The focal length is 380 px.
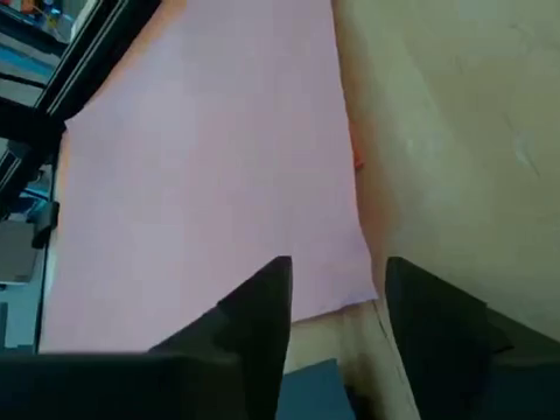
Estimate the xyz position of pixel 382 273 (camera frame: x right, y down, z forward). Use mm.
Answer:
(31, 19, 113)

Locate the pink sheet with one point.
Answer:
[207, 163]

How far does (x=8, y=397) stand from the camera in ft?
0.119

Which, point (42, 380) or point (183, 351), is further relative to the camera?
point (183, 351)

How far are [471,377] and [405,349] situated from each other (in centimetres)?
2.9

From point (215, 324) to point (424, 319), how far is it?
1.72 inches

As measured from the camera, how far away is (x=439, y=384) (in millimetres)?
73

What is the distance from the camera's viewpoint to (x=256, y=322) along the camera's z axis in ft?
0.221

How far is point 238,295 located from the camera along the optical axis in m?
0.076

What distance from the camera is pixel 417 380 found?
0.083 m

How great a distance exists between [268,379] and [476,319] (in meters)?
0.040

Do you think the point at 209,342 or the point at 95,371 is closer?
the point at 95,371

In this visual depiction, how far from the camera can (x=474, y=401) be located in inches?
2.37

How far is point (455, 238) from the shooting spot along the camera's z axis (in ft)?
0.328

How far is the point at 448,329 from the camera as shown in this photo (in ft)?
0.224

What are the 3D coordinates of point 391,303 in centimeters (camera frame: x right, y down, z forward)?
(2.9, 2.4, 9.7)

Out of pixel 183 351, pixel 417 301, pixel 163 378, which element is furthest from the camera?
pixel 417 301
